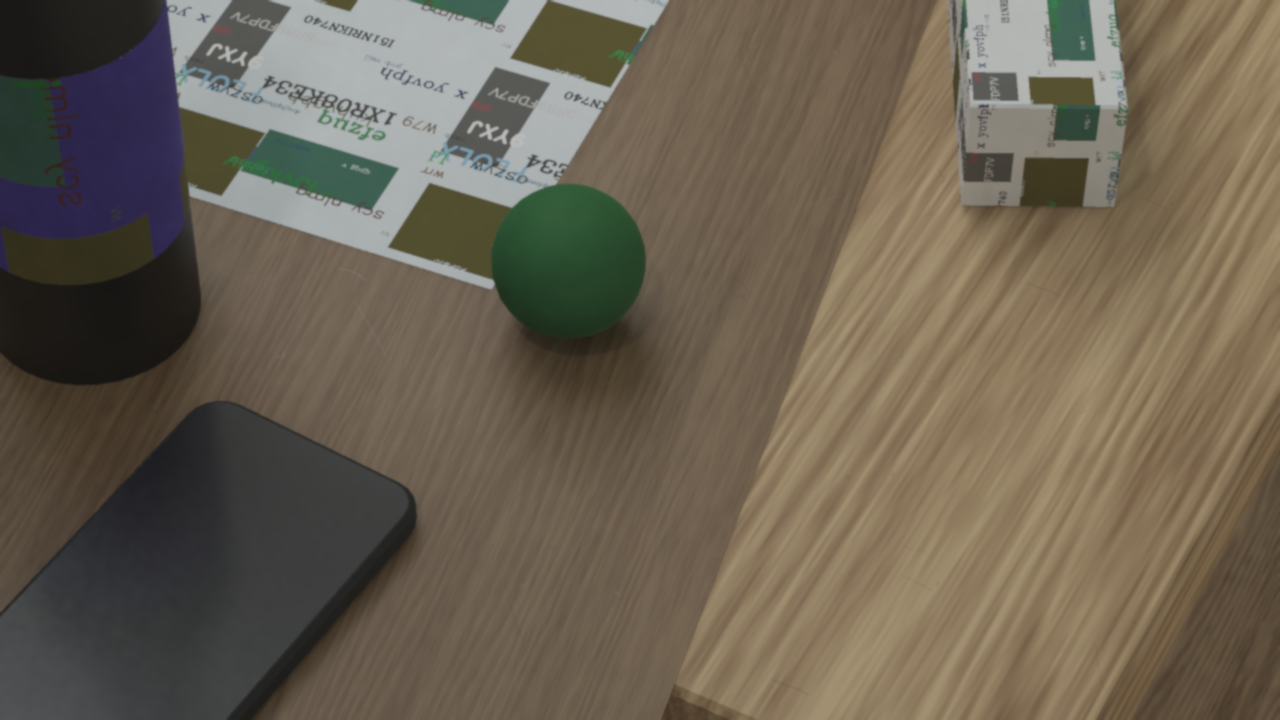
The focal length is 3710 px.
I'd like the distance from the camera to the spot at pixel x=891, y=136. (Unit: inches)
42.9 inches.

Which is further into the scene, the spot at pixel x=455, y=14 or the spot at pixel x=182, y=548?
The spot at pixel x=455, y=14.

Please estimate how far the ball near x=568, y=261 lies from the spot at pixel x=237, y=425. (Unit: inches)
3.9 inches.

